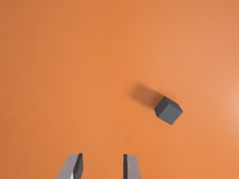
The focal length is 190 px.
Lateral shift needed to align the end effector with the block?
=> right by 6.6 cm
How far is the block beyond where the jaws currently end, along the gripper axis?
=> 10.8 cm
